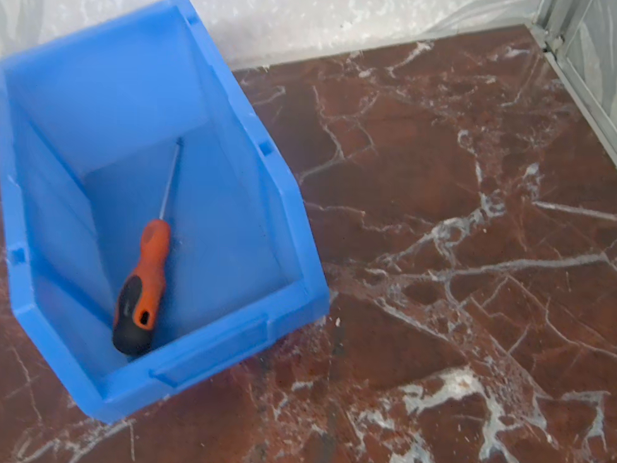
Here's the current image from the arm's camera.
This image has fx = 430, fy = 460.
How far from the camera would you say point (403, 391) is? Use m. No need to be exact.
Answer: Approx. 0.28m.
As seen in the photo, which lies farther from the camera: point (612, 244) or point (137, 436)?
Answer: Point (612, 244).
Looking at this photo, is point (312, 139) or point (604, 315) farther from where the picture was taken?
Answer: Point (312, 139).
From where this photo was taken, how far away is point (473, 95)? Use m. No need to be exact.
Answer: Approx. 0.41m.
